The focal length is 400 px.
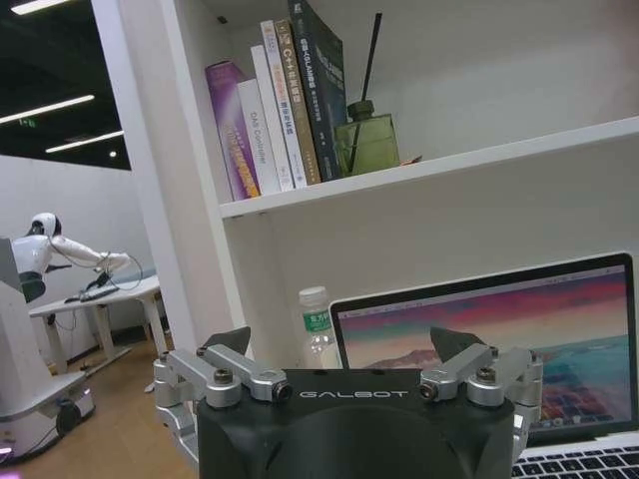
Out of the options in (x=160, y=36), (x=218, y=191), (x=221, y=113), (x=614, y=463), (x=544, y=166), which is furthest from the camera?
(x=160, y=36)

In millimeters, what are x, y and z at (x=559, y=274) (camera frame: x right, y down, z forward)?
(236, 29, 384)

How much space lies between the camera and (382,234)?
74.0 cm

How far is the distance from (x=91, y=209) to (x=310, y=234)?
15.450 ft

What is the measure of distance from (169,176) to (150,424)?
2.125 m

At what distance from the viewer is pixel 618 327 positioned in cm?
39.0

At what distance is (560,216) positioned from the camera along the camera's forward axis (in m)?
0.695

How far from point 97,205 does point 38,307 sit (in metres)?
1.808

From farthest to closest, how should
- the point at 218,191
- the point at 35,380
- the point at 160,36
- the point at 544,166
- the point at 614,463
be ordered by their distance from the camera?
the point at 35,380, the point at 160,36, the point at 544,166, the point at 218,191, the point at 614,463

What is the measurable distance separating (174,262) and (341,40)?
1.771 ft

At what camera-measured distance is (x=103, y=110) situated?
5.728 metres

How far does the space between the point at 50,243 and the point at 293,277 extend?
2595mm

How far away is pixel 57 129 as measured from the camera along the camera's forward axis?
5704 millimetres

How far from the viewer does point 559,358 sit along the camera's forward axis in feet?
1.328

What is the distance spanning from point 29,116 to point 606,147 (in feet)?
22.646

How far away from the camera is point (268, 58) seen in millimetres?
549

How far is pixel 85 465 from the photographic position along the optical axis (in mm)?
2066

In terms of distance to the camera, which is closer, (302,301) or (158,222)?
(302,301)

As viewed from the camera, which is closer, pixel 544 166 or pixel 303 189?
pixel 303 189

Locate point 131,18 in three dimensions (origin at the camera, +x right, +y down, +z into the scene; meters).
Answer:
(-0.371, -0.446, 0.766)

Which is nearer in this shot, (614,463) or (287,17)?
(614,463)

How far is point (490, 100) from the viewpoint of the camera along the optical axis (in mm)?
690

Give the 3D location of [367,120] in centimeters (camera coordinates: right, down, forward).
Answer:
(7.3, -19.1, 59.9)
